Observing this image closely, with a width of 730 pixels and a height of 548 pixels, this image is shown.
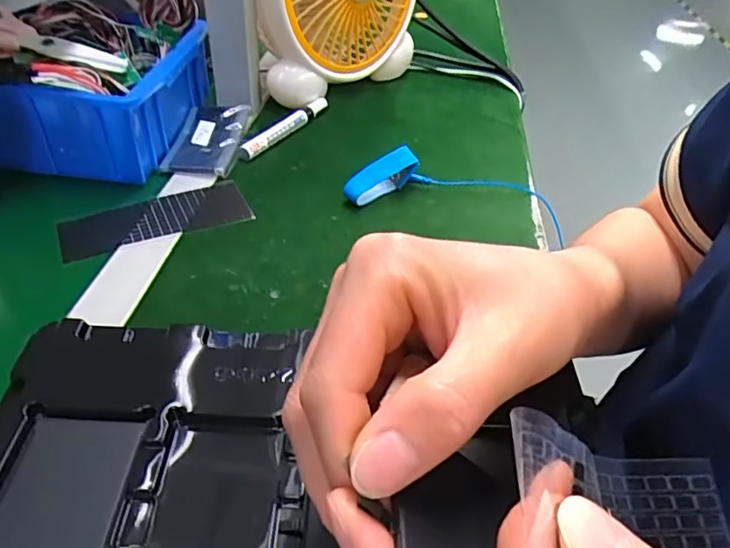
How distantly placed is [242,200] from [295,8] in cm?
21.9

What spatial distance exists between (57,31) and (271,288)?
1.141 feet

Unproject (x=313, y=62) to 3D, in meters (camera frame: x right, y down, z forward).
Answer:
(-0.056, -0.229, 0.588)

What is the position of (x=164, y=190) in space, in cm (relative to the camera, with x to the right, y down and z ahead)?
(-17.6, -7.4, 47.8)

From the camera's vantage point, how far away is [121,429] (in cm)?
24.3

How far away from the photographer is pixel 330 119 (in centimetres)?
59.9

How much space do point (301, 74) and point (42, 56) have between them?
24.3 cm

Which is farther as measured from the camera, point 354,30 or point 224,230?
point 354,30

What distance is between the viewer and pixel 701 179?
29.3 centimetres

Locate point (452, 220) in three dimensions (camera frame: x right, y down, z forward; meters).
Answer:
(0.075, -0.046, 0.467)

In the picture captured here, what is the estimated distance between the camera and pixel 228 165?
0.501m

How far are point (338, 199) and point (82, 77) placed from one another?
0.764ft

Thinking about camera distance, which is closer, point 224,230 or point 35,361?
point 35,361

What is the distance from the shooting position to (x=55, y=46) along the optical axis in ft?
1.546

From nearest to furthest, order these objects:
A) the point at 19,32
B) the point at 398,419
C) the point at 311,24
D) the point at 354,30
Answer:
the point at 398,419 → the point at 19,32 → the point at 311,24 → the point at 354,30

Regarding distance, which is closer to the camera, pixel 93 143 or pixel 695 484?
pixel 695 484

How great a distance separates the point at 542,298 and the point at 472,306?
1.00 inches

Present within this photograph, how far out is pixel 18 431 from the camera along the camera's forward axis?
9.30 inches

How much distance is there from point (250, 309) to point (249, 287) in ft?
0.078

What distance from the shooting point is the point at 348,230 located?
1.470 ft

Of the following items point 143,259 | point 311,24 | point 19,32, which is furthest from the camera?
point 311,24

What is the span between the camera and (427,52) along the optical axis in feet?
2.339

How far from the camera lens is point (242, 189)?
485 mm
